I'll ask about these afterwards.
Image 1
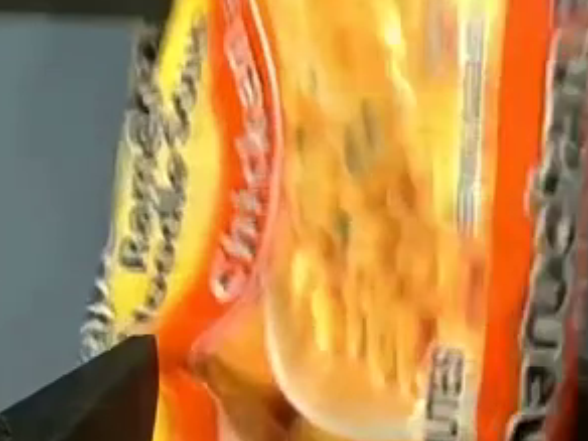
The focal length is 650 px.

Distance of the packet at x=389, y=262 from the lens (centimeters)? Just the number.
8.7

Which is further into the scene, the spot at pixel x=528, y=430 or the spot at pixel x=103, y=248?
spot at pixel x=103, y=248

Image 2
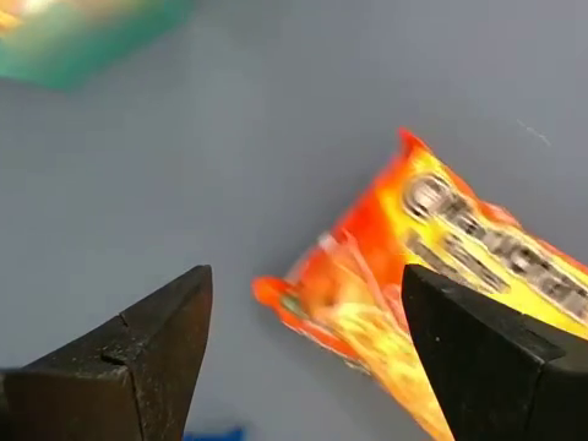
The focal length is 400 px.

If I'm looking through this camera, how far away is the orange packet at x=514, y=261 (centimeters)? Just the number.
17.7

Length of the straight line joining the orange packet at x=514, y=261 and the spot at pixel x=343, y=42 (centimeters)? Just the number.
14.5

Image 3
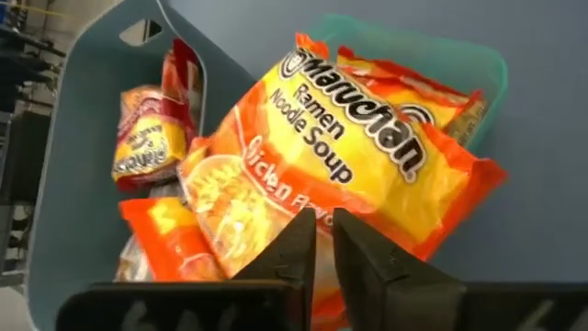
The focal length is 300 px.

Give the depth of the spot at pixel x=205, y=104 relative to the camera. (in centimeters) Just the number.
22.8

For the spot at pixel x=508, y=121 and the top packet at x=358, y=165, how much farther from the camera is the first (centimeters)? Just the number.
6.7

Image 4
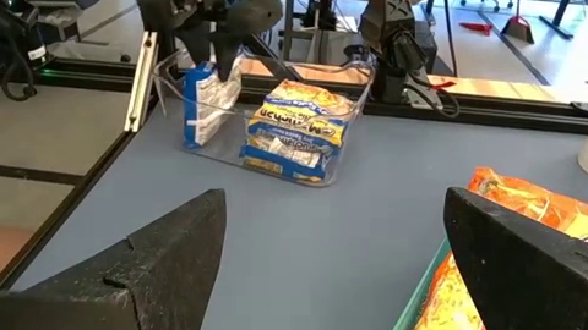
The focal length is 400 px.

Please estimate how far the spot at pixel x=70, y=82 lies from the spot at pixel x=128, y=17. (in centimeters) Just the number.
292.8

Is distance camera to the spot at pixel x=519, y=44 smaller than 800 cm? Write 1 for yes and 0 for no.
1

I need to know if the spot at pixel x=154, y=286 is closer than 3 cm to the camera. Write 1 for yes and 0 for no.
0

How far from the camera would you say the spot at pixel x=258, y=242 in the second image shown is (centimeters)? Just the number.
23.1

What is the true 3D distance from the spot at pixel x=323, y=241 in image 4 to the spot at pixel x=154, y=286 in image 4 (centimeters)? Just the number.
35.7

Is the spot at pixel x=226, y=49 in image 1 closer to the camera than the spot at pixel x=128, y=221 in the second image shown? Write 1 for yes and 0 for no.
1

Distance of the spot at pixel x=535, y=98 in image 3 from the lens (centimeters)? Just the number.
17.3

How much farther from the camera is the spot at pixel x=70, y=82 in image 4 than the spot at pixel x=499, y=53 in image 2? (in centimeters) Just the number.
43.9

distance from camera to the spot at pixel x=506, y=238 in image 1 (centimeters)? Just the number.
7.8

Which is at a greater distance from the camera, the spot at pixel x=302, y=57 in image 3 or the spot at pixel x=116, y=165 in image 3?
spot at pixel x=116, y=165 in image 3

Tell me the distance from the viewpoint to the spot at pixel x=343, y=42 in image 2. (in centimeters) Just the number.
22.4

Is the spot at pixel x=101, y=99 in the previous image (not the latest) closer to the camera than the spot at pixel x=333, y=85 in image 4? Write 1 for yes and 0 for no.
1

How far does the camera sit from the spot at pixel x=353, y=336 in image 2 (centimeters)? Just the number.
19.5

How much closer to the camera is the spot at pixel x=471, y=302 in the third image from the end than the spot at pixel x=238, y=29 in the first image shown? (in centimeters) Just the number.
2.8

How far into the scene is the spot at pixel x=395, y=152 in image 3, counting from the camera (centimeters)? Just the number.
10.7

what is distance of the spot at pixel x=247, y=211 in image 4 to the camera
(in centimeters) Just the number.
44.6

